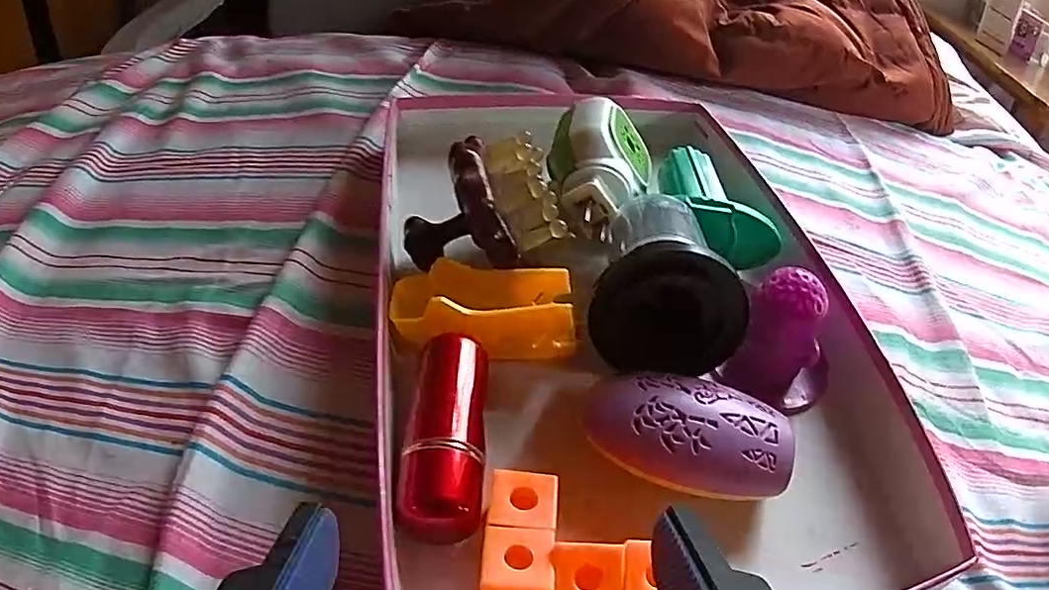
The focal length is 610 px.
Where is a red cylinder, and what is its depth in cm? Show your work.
Location: (444, 439)
Endpoints: (404, 436), (485, 439)
Size in pixels = √((485 - 404)² + (439 - 436)²) = 81 px
Physical size ≈ 2.4 cm
Depth = focal length · physical size / size in pixels = 610 · 2.4 / 81 = 18.1 cm
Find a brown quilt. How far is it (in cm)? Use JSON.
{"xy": [746, 8], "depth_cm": 44.5}
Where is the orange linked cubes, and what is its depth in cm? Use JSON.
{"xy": [548, 562], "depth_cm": 15.8}
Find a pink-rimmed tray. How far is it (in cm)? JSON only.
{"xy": [868, 444], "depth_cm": 20.8}
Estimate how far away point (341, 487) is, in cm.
19.7
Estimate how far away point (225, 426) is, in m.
0.202
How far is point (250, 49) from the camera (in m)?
0.449
